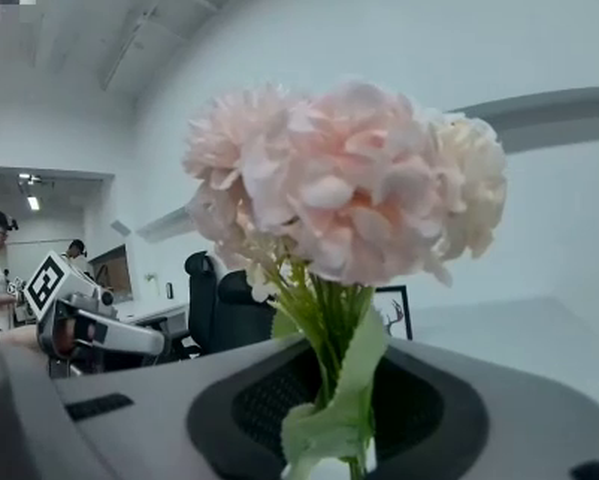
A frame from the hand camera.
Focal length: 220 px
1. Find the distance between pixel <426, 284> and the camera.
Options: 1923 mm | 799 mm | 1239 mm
799 mm
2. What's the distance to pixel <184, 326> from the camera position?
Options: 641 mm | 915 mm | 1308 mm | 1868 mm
1868 mm
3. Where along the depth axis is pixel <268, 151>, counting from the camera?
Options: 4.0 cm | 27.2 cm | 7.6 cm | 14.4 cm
7.6 cm
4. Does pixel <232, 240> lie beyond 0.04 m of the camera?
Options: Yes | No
Yes
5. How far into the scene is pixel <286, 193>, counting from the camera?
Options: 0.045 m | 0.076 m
0.076 m
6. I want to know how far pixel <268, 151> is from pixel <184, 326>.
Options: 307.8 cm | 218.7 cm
218.7 cm
